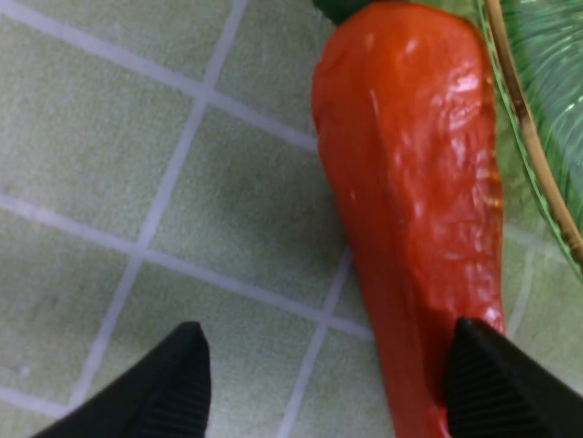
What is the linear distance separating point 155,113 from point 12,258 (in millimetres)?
45

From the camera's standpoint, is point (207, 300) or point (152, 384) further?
point (207, 300)

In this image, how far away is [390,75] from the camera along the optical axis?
0.10 m

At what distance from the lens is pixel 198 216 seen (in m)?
0.13

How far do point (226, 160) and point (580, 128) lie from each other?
95 millimetres

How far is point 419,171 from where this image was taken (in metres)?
0.10

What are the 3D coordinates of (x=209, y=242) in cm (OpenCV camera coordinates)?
(-1.9, 0.6, 13.1)

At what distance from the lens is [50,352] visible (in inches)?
4.94

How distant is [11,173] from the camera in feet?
0.41

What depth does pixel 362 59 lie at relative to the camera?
10.4 centimetres

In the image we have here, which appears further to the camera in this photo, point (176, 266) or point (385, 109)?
point (176, 266)

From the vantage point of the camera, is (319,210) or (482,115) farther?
(319,210)

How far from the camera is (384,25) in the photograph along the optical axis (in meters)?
0.10

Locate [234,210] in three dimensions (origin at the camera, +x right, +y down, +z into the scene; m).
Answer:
(-0.014, -0.002, 0.132)

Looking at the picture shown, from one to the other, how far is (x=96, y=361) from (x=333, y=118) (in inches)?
3.00

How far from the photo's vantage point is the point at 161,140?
0.13m

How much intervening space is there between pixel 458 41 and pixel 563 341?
90 mm

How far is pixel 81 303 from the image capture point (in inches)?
4.97

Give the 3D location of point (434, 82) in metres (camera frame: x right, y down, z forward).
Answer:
(0.027, -0.026, 0.105)

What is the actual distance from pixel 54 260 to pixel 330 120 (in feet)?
0.23
